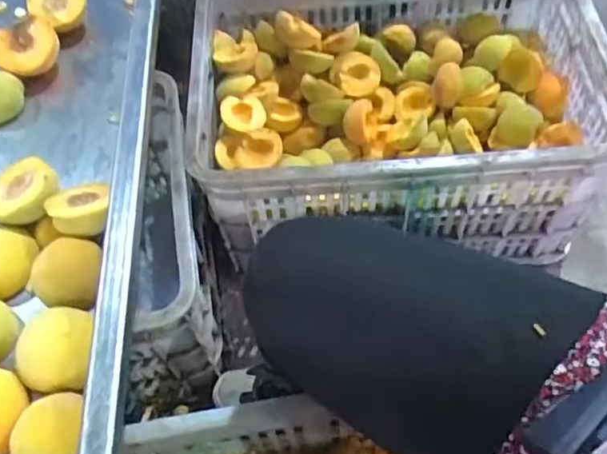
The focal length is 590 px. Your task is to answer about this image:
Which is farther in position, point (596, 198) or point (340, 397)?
point (596, 198)

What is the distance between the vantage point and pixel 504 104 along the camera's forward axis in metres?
0.861

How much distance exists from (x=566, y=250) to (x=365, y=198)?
0.364m

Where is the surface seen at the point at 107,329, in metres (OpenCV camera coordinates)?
(-0.128, 0.067, 0.386)

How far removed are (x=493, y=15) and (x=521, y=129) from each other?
281 mm

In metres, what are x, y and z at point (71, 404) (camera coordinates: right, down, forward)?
(-0.153, 0.117, 0.391)

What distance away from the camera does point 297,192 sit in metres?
0.720

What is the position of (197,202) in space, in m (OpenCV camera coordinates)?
(-0.139, -0.032, 0.774)

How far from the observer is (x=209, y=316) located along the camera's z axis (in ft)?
2.366

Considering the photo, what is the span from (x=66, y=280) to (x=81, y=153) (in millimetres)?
149

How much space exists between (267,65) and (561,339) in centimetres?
62.0

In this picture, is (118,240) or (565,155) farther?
(565,155)

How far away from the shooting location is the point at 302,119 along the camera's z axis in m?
0.857

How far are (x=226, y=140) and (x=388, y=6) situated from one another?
37.6 centimetres

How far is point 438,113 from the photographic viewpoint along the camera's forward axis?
0.873 metres

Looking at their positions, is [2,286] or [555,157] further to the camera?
[555,157]

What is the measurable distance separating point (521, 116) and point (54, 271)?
0.663m

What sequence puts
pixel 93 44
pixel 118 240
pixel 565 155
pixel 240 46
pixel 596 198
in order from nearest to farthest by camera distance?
1. pixel 118 240
2. pixel 93 44
3. pixel 565 155
4. pixel 596 198
5. pixel 240 46

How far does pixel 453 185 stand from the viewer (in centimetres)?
73.5

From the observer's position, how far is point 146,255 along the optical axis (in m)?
0.851

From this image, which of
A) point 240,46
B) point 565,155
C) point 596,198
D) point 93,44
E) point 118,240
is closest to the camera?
point 118,240

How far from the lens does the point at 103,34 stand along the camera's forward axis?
0.603 meters

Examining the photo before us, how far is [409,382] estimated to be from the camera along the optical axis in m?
0.387
